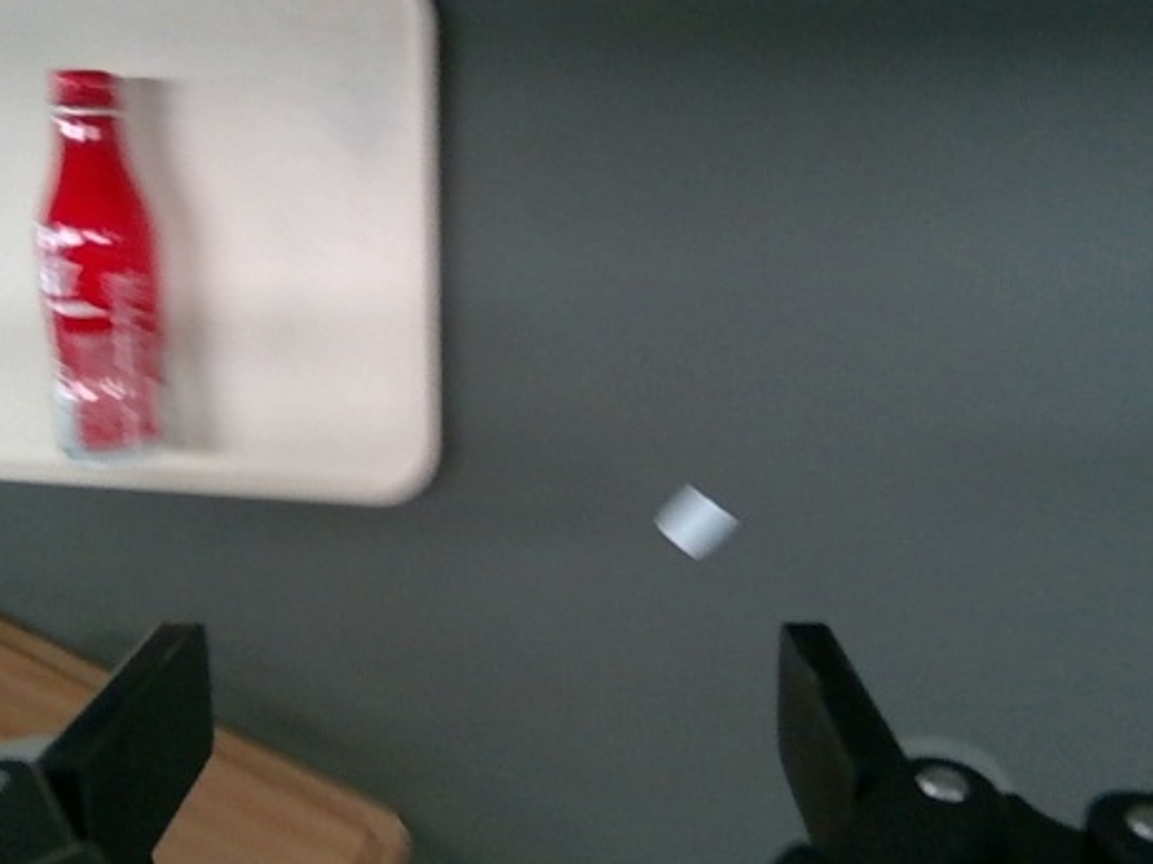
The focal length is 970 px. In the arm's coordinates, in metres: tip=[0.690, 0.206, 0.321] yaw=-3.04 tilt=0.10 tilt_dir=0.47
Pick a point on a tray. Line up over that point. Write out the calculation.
Tray: pixel (335, 207)
Spot straight below the gripper: (591, 306)
Gap right in the image ≈ -0.126 m
Gap up in the image ≈ 0.052 m
Image right, in the arm's axes = (cos(yaw), sin(yaw)) = (cos(-3.04), sin(-3.04)) = (-0.995, -0.101)
Image up, in the arm's axes = (-sin(yaw), cos(yaw)) = (0.101, -0.995)
Move = gap right · image right + gap up · image up = -0.126 · (-0.995, -0.101) + 0.052 · (0.101, -0.995) = (0.131, -0.039) m
Goal = tip + move = (0.690, 0.206) + (0.131, -0.039) = (0.821, 0.167) m
Length of the move = √(0.131² + (-0.039)²) = 0.137 m
Lined up before moving (within 0.02 m)? 0.137 ≥ 0.02, so no
